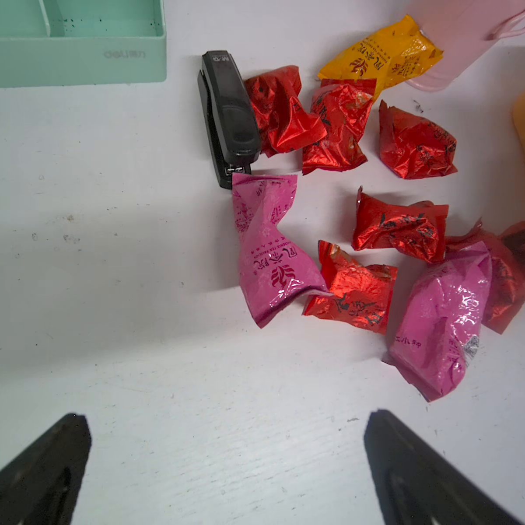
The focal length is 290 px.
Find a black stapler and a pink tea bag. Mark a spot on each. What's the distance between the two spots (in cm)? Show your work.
Black stapler: at (230, 115), depth ≈ 22.5 cm
Pink tea bag: at (437, 337), depth ≈ 20.8 cm
Gap in the image plane ≈ 21.3 cm
Depth gap = 22.5 - 20.8 = 1.7 cm
Straight-line distance = √(gap in the image plane² + depth gap²) = √(21.3² + 1.7²) = 21.4 cm
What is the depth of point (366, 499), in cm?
22.7
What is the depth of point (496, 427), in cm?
26.0
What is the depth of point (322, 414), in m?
0.23
